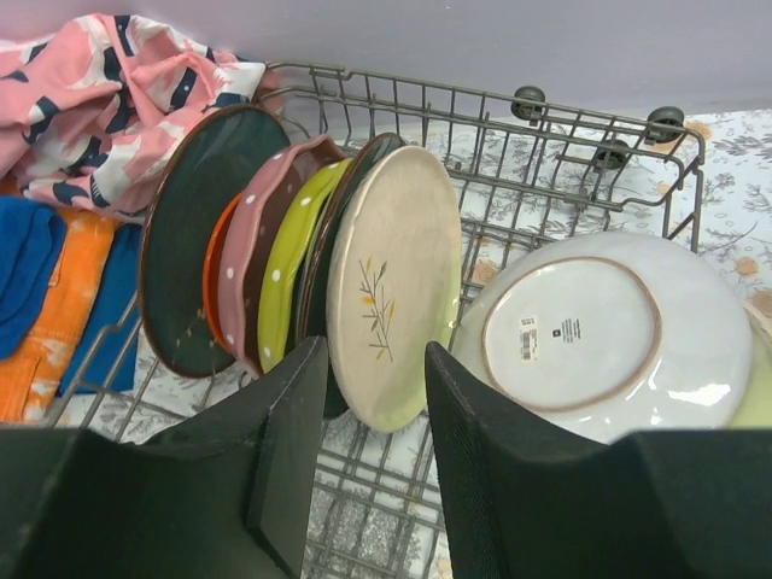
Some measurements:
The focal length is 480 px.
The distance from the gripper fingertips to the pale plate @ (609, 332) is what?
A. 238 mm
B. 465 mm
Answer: A
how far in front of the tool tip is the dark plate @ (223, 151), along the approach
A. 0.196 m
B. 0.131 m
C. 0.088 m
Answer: A
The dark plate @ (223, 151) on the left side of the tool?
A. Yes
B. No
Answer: A
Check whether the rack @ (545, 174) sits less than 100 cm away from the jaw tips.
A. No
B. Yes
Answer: B
